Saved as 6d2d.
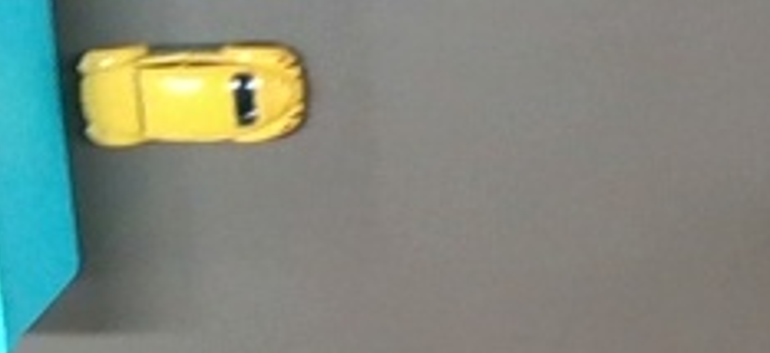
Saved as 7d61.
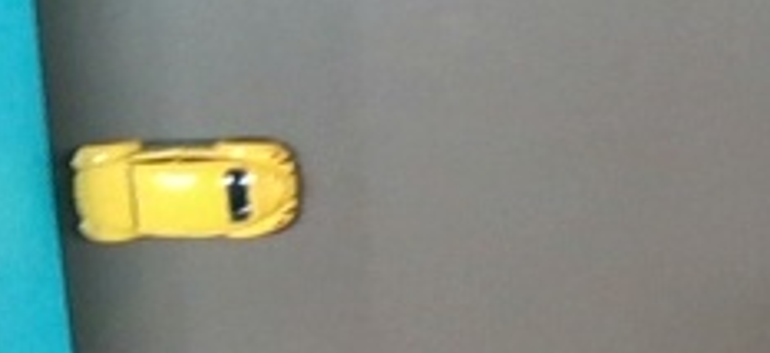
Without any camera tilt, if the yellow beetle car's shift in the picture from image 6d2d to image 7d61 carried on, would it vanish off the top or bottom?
bottom
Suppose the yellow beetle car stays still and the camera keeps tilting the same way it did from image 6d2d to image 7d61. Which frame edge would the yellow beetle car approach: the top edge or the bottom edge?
the bottom edge
